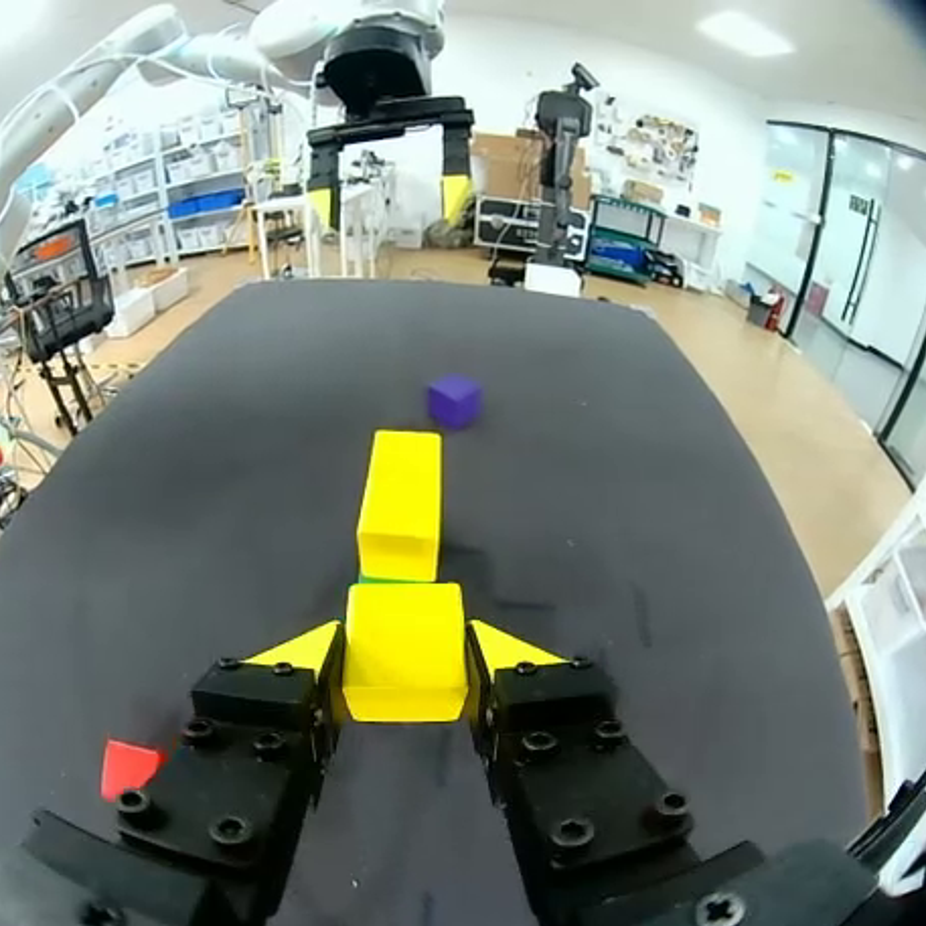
### i need to know: does the purple cube at column 454, row 396 go farther from the camera or closer to the camera when it's moved to the yellow cube at column 404, row 475?
closer

### Is the purple cube at column 454, row 396 narrow enough for fingers limited to a 6 cm opening? Reply YES or NO.
YES

